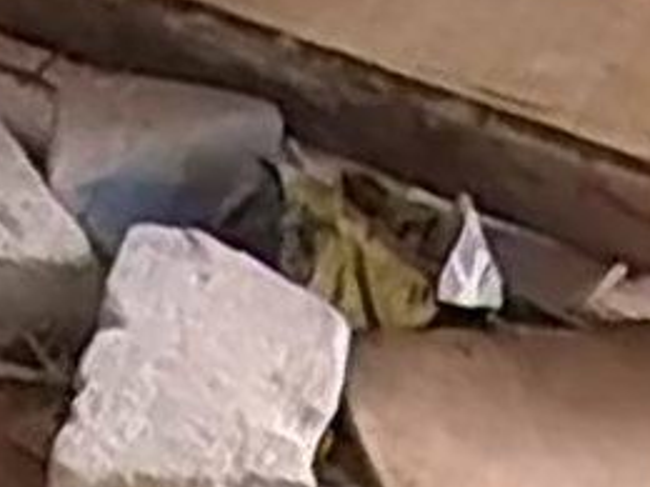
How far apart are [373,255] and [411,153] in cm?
8.1

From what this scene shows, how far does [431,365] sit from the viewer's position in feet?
3.345

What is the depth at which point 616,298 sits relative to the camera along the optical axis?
1132 mm

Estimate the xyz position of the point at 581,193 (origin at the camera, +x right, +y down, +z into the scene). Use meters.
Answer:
(0.136, -0.027, 1.067)

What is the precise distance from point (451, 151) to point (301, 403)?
218mm

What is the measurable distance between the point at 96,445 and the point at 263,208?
0.239 m

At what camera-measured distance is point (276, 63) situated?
1106 mm

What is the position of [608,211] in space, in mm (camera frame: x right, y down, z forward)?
(151, -17, 1070)

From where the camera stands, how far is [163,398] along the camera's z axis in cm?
91.3

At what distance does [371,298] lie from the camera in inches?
41.30

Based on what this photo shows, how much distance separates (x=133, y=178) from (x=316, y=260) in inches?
4.62

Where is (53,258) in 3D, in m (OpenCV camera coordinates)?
(-0.139, 0.008, 1.015)

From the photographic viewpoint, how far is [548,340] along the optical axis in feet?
3.451

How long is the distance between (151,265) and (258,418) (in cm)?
12.0

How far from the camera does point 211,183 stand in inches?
44.40

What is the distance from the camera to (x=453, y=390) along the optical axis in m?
1.006

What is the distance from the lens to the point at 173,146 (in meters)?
1.122

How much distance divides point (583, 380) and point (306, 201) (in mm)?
175
